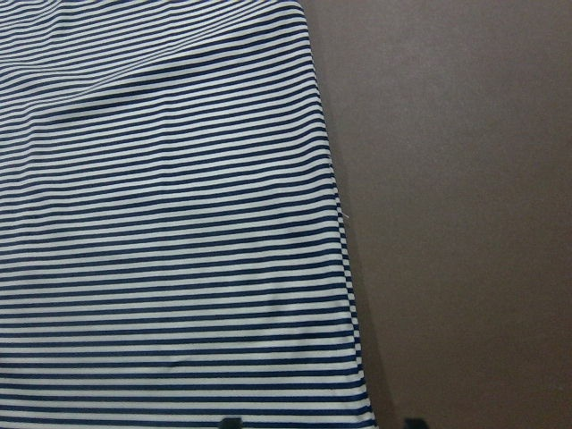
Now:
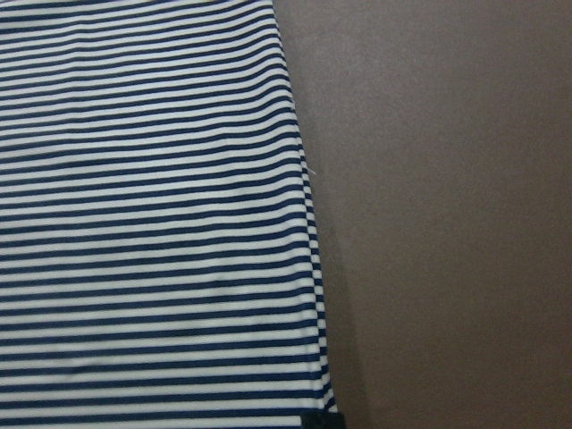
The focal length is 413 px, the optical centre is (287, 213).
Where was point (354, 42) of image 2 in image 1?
[378, 101]
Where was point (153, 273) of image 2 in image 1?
[228, 290]
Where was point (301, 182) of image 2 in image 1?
[335, 221]
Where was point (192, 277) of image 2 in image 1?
[256, 294]
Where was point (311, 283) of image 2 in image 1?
[343, 300]
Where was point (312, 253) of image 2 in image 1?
[344, 276]
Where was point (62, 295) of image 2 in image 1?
[165, 306]
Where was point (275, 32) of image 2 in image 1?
[314, 98]
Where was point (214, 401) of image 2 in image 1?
[274, 385]
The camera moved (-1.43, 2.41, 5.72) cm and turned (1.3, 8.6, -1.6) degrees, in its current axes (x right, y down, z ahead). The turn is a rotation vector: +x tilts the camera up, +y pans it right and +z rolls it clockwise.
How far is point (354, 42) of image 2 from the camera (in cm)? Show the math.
Same point in image 1: (378, 101)
Lens distortion: small
Corrected for the turn = (378, 101) rotated by (-1.3, -8.6, 1.6) degrees = (317, 115)
Shift in y = 115 - 42 = 73 px
Pixels from centre = 115 - 213 = -98 px
Depth = (focal length * move down - pixels from centre * move ahead) / shift = (413 * 2.41 - (-98) * 5.72) / 73 = (995.33 - (-560.56)) / 73 = 1555.89 / 73 = 21.3 cm
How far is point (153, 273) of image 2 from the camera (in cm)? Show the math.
Same point in image 1: (228, 290)
Lens distortion: small
Corrected for the turn = (228, 290) rotated by (-1.3, -8.6, 1.6) degrees = (160, 300)
Shift in y = 300 - 273 = 27 px
Pixels from centre = 300 - 213 = 87 px
Depth = (focal length * move down - pixels from centre * move ahead) / shift = (413 * 2.41 - 87 * 5.72) / 27 = (995.33 - 497.64) / 27 = 497.69 / 27 = 18.4 cm
